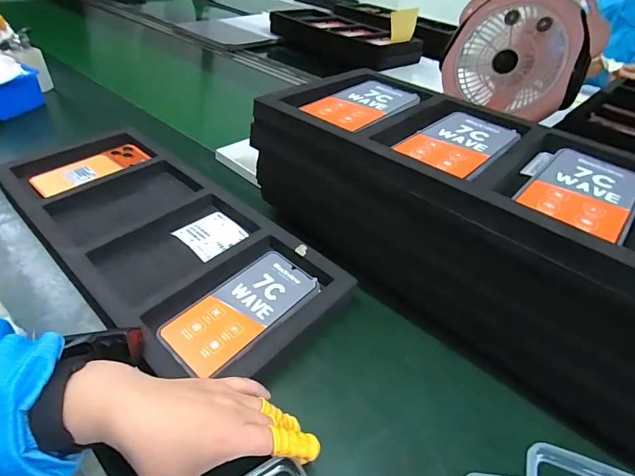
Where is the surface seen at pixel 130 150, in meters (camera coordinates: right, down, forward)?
(-0.303, -0.142, 0.574)

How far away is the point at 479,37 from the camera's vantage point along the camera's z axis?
81.3 centimetres

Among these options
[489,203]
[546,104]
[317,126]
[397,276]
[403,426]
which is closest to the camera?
[489,203]

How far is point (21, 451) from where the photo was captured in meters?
0.210

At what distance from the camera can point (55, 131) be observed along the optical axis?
2.217 ft

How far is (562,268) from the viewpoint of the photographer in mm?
294

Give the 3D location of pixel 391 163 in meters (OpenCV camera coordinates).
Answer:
(0.063, -0.066, 0.339)

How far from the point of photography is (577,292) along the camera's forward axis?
11.75 inches

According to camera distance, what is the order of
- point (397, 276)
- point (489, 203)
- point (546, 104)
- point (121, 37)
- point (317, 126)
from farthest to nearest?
point (121, 37)
point (546, 104)
point (397, 276)
point (317, 126)
point (489, 203)

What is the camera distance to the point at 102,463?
0.903 feet

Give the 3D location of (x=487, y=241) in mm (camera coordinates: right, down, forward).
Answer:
(136, 2, 322)

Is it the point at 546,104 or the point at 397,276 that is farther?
the point at 546,104

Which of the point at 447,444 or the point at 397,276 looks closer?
the point at 447,444

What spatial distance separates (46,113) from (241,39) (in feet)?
2.494

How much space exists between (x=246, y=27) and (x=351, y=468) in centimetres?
142.4

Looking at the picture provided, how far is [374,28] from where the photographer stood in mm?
1243

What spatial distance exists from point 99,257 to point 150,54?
3.114ft

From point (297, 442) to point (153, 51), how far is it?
3.910 feet

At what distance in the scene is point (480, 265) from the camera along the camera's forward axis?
34.1cm

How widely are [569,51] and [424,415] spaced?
71.0cm

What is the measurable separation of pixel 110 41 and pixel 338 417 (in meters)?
1.346

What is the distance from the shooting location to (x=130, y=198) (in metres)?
0.511

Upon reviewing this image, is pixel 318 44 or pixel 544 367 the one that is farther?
pixel 318 44
